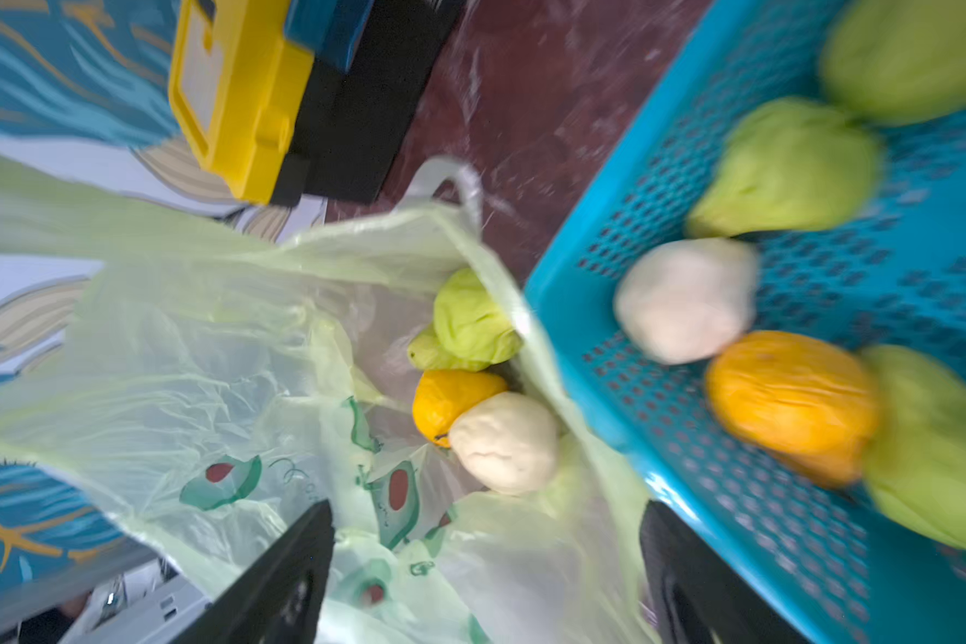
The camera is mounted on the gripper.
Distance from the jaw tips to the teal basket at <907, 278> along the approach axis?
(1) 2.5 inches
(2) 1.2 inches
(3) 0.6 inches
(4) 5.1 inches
4

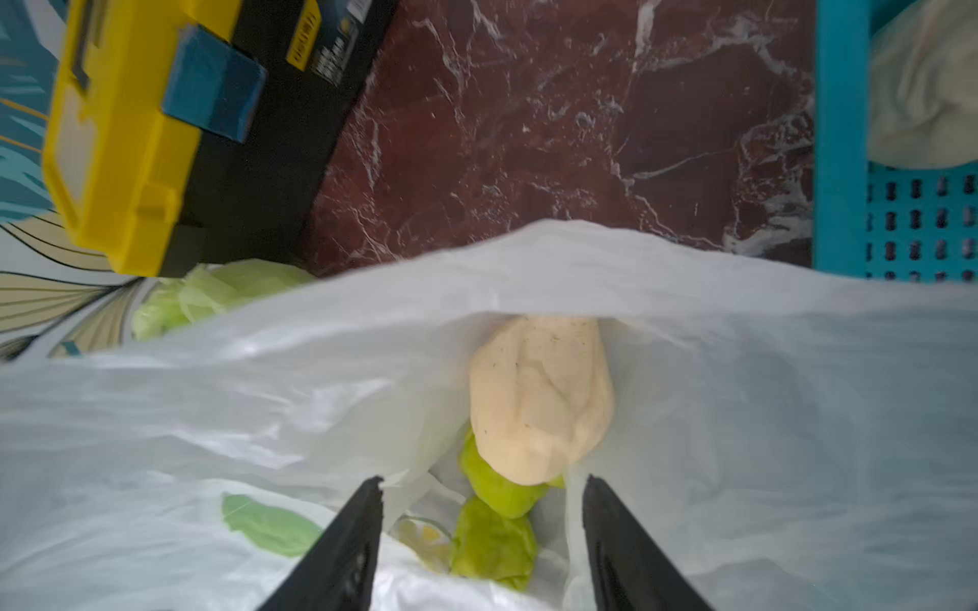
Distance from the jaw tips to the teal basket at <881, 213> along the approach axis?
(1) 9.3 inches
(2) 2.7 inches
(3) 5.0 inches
3

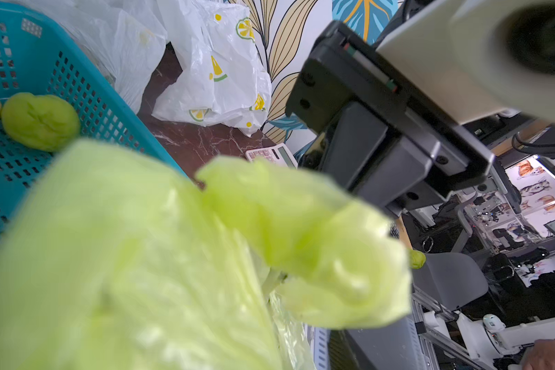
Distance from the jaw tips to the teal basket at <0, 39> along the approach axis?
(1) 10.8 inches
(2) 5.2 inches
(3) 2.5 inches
1

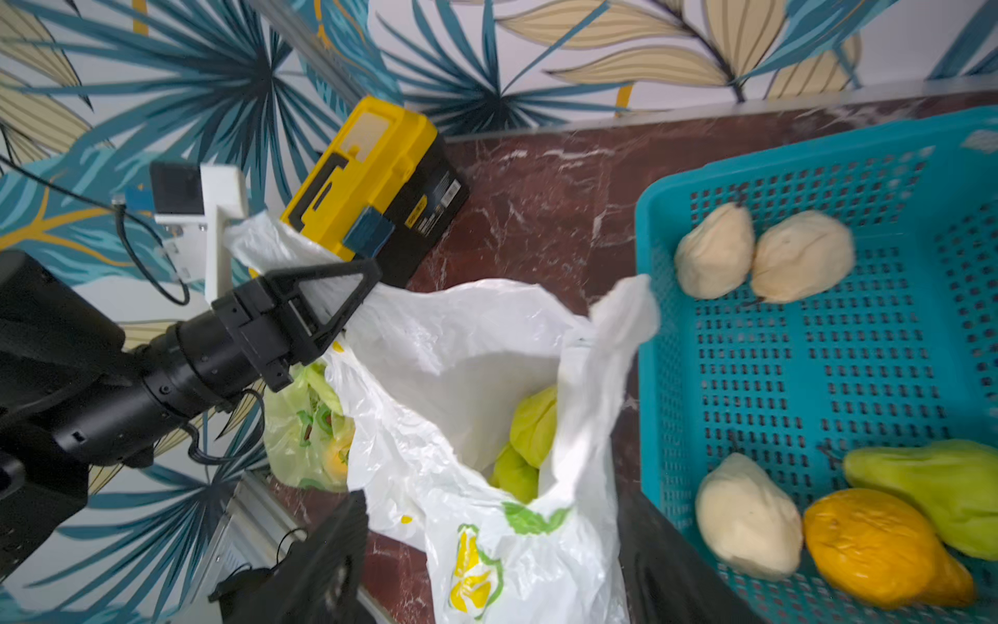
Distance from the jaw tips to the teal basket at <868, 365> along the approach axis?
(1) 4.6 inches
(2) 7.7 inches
2

